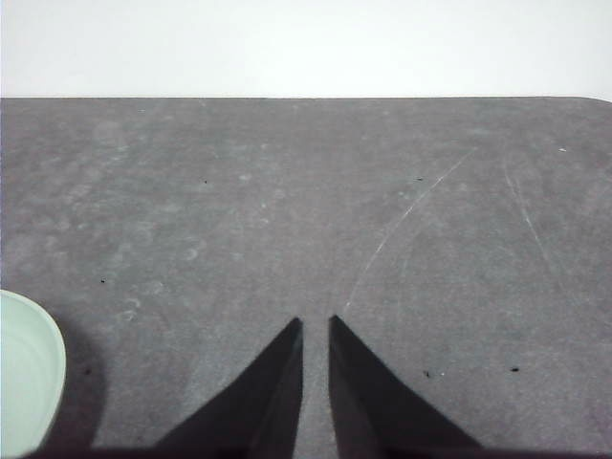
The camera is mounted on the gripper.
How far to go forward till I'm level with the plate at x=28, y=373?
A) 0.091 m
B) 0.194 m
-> A)
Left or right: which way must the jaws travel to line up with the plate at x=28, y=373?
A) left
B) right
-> A)
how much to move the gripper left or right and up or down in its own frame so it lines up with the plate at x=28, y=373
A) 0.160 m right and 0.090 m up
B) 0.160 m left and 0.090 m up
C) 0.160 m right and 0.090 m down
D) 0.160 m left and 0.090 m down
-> D)
